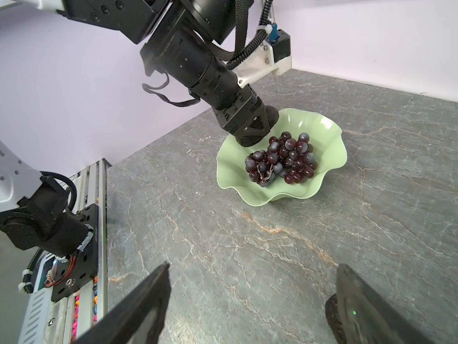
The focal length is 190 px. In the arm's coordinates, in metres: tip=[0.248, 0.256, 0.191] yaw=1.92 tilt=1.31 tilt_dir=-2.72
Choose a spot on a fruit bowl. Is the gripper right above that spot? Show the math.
Fruit bowl: pixel (297, 121)
Going straight down, the gripper lands at: (293, 339)
Offset right in the picture ≈ 0.070 m
Offset up in the picture ≈ 0.316 m
Picture right, in the arm's axes = (cos(yaw), sin(yaw)) = (cos(1.92), sin(1.92)) = (-0.342, 0.940)
Picture up, in the arm's axes = (-sin(yaw), cos(yaw)) = (-0.940, -0.342)
Move = offset right × picture right + offset up × picture up = 0.070 × (-0.342, 0.940) + 0.316 × (-0.940, -0.342) = (-0.321, -0.042) m
Target = tip + move = (0.248, 0.256) + (-0.321, -0.042) = (-0.073, 0.214) m
Length of the move = √((-0.321)² + (-0.042)²) = 0.324 m
Lined up (within 0.02 m)? 0.324 ≥ 0.02, so no
